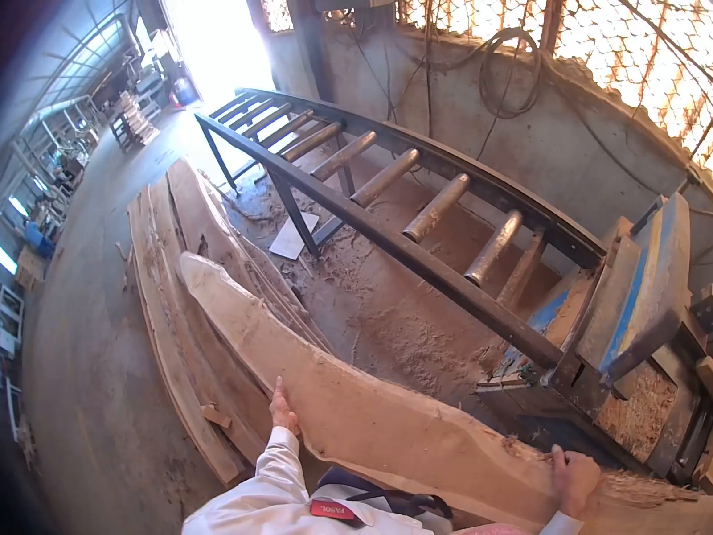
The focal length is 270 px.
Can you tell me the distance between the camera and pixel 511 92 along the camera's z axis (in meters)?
0.829

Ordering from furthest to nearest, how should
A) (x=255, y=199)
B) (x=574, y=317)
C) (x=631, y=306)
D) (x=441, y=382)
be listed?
(x=255, y=199)
(x=441, y=382)
(x=574, y=317)
(x=631, y=306)

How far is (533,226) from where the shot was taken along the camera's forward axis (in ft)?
2.384

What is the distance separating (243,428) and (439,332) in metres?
1.227

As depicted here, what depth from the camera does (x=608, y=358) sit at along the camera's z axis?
326mm

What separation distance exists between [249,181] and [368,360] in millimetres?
2158

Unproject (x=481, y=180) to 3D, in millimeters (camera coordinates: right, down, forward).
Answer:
(394, -286, 780)

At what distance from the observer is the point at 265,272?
1.702 metres

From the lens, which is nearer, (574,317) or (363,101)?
(574,317)

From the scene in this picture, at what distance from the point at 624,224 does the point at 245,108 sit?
2.245 meters

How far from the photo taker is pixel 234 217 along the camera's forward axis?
7.335ft

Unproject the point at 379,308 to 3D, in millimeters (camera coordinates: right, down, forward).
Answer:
(137, 250, 1644)

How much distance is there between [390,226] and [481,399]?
4.462ft

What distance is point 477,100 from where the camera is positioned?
1.016 metres

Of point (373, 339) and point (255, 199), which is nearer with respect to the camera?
point (373, 339)

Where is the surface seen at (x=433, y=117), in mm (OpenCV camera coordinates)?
(407, -852, 1325)

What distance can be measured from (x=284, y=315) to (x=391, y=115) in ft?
4.443

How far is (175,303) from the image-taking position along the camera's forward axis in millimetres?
1613

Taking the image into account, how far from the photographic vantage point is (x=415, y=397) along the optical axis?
0.557 metres

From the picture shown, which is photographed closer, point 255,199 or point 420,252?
point 420,252

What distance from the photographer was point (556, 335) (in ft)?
1.850

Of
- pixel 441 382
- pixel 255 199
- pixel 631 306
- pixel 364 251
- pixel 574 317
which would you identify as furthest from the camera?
pixel 255 199

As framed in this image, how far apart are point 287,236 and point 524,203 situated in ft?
5.579
